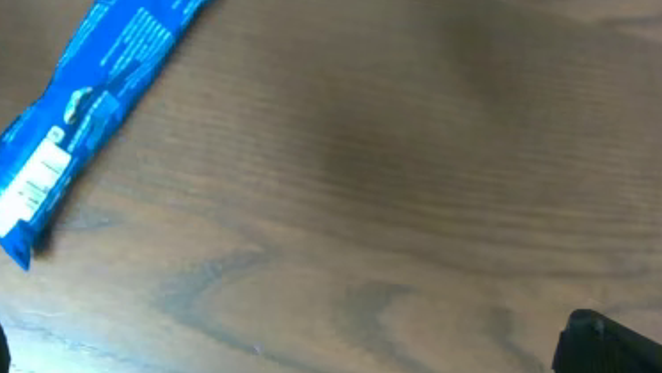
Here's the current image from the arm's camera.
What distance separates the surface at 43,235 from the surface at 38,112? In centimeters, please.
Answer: 6.7cm
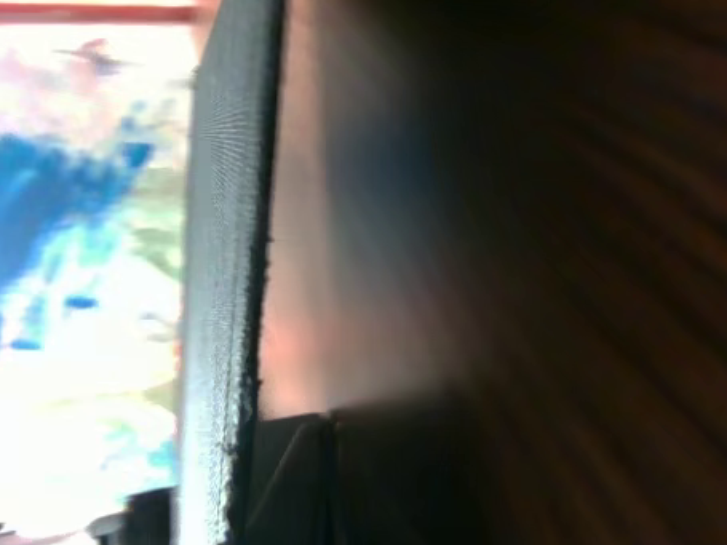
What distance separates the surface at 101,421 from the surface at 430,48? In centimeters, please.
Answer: 133.4cm
